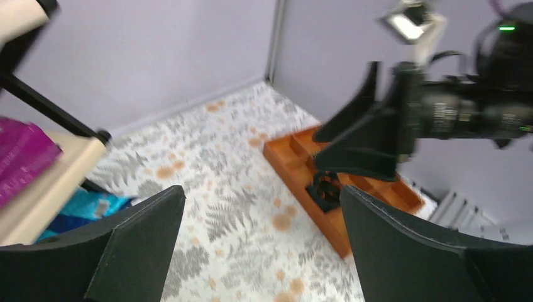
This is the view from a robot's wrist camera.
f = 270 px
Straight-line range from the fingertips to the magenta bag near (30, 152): 0.338 m.
